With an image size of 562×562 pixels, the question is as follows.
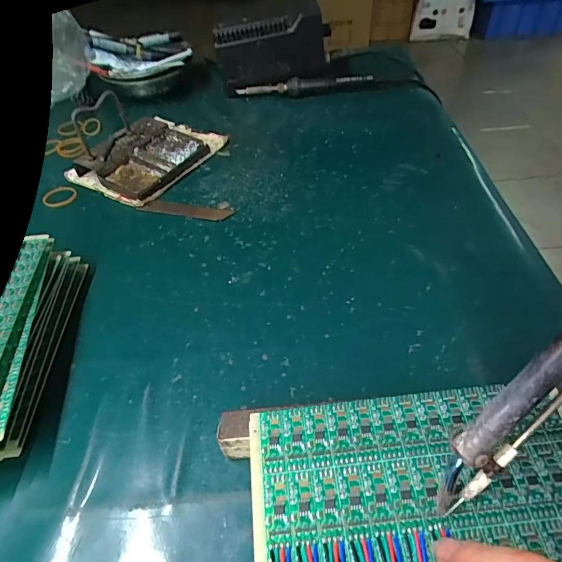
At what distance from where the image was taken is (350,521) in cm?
19.0

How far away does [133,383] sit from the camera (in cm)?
28.3

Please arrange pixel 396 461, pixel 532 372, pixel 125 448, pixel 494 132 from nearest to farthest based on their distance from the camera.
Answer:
pixel 532 372 → pixel 396 461 → pixel 125 448 → pixel 494 132

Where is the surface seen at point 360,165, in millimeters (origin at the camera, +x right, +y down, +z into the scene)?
(85, -124, 446)

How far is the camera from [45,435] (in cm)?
26.3

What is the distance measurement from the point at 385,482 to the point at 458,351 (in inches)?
4.69

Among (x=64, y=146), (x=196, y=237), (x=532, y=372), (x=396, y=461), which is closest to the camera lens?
(x=532, y=372)

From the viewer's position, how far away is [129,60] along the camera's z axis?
581mm

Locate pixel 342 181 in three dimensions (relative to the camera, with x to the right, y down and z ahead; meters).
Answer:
(0.064, -0.103, 0.431)

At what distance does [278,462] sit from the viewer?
210 millimetres

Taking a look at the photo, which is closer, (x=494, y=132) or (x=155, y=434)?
(x=155, y=434)

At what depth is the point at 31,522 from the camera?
0.228 metres

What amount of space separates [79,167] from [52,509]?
1.137ft

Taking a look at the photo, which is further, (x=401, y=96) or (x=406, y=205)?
(x=401, y=96)

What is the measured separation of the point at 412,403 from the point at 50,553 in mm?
206

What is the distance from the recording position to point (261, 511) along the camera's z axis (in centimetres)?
19.7

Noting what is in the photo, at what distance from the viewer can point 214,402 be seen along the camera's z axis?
0.886 feet

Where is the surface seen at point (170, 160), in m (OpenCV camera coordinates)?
(-0.123, -0.134, 0.466)

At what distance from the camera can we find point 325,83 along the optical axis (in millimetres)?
570

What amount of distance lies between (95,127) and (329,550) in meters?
0.531

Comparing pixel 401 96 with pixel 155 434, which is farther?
pixel 401 96

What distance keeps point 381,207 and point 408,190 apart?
39 millimetres

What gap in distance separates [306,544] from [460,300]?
7.95 inches
